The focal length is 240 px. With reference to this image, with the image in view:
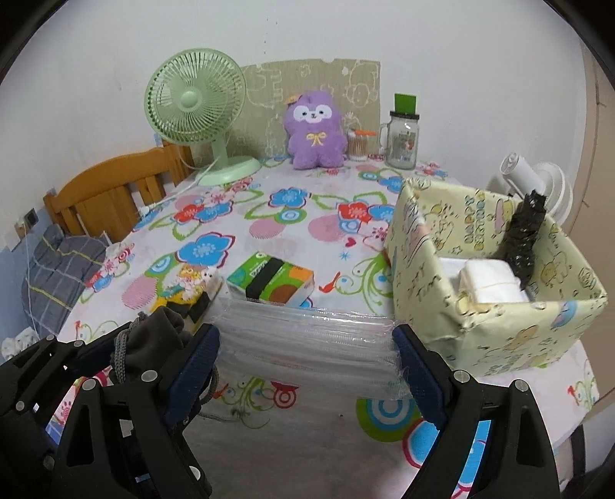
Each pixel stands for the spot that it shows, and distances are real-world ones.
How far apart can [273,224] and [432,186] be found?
0.223 metres

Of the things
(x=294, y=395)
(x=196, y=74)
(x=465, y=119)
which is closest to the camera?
(x=294, y=395)

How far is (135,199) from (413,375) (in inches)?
37.19

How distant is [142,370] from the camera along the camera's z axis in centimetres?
8.9

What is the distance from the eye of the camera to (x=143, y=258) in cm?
30.2

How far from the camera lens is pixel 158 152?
0.555 m

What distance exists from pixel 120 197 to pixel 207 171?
1.563ft

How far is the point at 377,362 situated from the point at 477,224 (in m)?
0.206

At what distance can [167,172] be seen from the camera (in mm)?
634

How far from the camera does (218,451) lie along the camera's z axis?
12.2cm

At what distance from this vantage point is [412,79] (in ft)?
1.487

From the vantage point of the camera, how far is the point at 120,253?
0.319m

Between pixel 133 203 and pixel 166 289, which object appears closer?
pixel 166 289

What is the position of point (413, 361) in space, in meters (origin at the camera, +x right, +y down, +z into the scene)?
(0.043, 0.039, 0.081)

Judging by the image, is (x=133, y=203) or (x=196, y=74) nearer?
(x=196, y=74)

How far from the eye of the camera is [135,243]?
13.34 inches

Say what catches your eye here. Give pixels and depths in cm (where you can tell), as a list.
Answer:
- yellow paper-covered box (496,329): 8.6 cm
- glass jar (402,141)
- floral tablecloth (268,200): 40.5 cm
- purple plush (313,130): 47.2 cm
- green tissue pack (271,280): 21.7 cm
- green fan (196,100): 33.1 cm

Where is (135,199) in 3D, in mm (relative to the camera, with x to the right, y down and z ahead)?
(-629, -235, 686)
